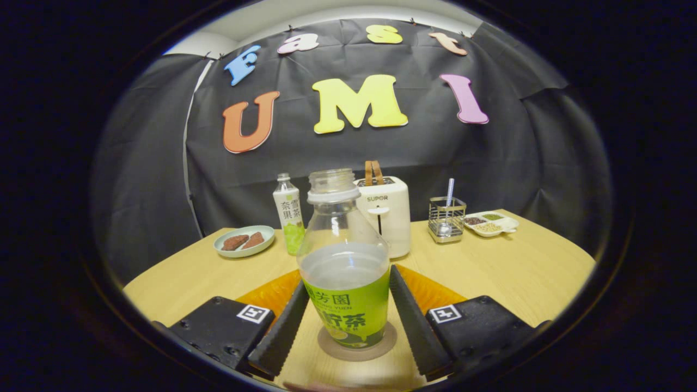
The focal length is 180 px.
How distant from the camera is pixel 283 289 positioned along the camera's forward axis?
0.104m

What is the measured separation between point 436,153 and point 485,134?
275mm

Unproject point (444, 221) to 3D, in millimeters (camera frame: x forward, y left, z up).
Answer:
(378, -217, -60)

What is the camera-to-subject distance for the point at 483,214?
0.455 meters

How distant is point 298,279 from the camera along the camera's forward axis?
0.124 meters

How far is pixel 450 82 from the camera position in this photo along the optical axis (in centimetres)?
48.0

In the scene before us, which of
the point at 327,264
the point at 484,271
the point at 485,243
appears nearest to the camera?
the point at 327,264

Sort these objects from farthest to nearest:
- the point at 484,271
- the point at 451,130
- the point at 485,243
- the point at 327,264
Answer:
the point at 451,130 → the point at 485,243 → the point at 484,271 → the point at 327,264

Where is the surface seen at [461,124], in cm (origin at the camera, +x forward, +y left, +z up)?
(51.8, -41.4, 32.8)

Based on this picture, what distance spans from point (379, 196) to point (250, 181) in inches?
20.43

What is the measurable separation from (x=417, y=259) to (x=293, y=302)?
29.9 centimetres

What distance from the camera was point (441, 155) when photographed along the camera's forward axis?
0.553m

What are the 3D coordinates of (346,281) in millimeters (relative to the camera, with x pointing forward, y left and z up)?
(100, 4, -59)

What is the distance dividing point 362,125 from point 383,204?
392mm

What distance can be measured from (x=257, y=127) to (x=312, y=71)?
357mm

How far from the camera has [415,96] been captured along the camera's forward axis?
525 mm

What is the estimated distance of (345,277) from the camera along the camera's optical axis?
10.0 centimetres

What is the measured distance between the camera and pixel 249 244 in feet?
1.346

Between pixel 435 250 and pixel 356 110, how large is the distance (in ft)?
1.848

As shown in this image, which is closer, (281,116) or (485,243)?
(485,243)

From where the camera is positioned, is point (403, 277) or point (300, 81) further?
point (300, 81)

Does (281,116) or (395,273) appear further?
(281,116)

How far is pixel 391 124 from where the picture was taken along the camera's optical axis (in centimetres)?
55.2
